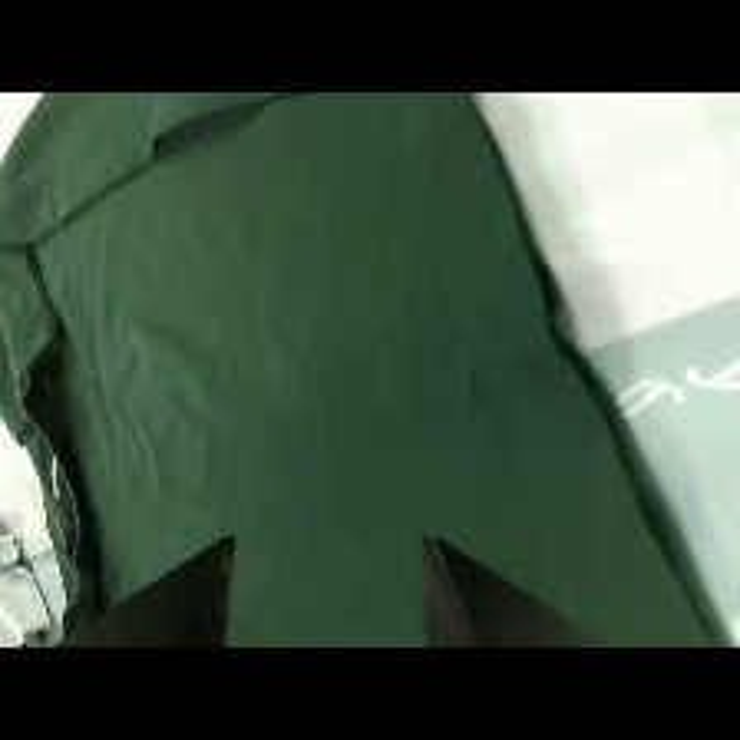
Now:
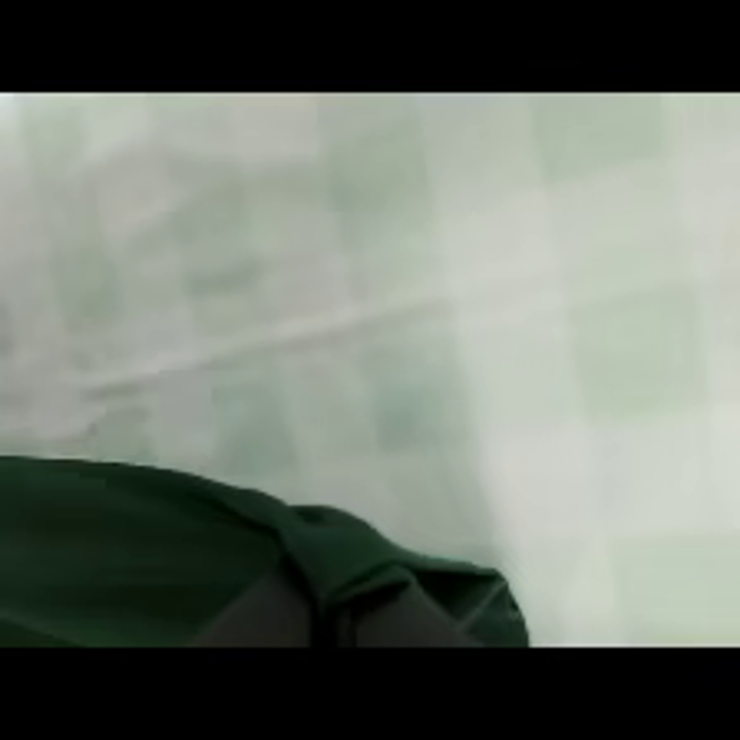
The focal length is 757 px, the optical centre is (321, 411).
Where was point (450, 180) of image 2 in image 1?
out of view
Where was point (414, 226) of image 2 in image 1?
out of view
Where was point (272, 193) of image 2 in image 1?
out of view
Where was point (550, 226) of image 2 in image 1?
out of view
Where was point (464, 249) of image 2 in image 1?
out of view
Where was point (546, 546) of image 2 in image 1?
out of view
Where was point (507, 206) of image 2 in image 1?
out of view
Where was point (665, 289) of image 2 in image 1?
out of view
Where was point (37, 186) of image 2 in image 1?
out of view
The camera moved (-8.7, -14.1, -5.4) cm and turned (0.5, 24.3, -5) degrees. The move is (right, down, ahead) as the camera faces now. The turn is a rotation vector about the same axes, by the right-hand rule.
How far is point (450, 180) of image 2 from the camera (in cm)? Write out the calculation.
Match in image 1: out of view, so can't triangulate
Depth by eye ~ 28.3 cm
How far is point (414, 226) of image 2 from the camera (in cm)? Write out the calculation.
Match in image 1: out of view, so can't triangulate
Depth by eye ~ 29.3 cm
